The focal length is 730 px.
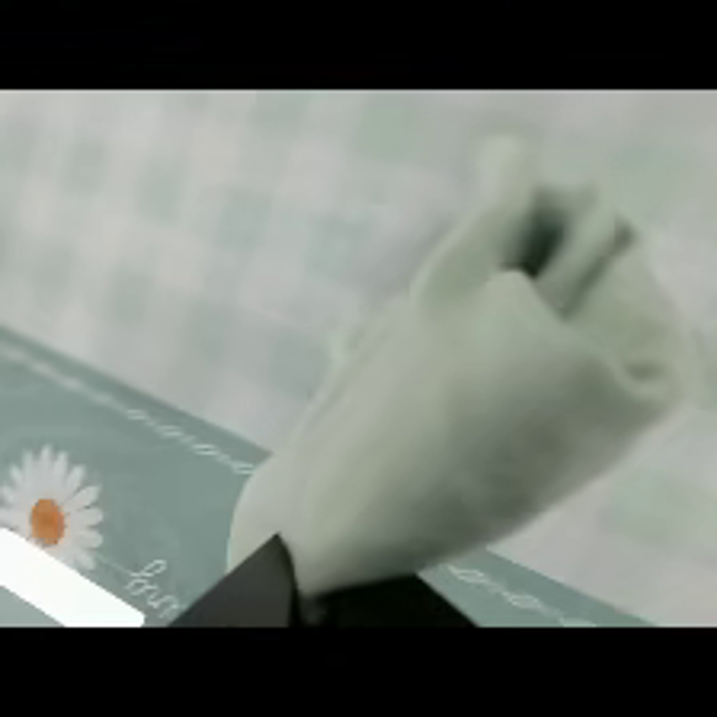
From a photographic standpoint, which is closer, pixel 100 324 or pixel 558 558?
pixel 558 558

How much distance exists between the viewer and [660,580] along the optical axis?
1.334 feet

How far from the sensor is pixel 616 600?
41.8cm

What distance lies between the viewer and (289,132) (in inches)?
19.83

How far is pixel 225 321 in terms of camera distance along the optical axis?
0.536 meters

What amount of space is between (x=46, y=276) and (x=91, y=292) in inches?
2.06

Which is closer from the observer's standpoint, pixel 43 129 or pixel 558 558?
pixel 558 558

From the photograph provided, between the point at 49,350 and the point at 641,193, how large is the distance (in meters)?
0.463

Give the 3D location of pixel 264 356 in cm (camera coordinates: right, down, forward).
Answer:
(-3.4, -2.9, 52.0)

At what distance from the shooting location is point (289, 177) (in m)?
0.505

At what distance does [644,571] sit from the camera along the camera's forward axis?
410 millimetres

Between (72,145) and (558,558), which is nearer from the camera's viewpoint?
(558,558)

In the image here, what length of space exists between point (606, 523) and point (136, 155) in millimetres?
426

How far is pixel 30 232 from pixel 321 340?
29.5 centimetres

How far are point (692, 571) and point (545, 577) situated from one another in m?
0.078

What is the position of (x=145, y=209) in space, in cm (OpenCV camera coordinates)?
(-12.8, -14.6, 56.6)

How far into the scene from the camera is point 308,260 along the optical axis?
498mm

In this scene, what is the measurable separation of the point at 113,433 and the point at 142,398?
0.137 ft

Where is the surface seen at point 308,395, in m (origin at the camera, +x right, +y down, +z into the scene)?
(-0.002, -0.002, 0.504)

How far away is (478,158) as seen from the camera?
443 millimetres

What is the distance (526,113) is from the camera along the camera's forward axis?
0.429 m
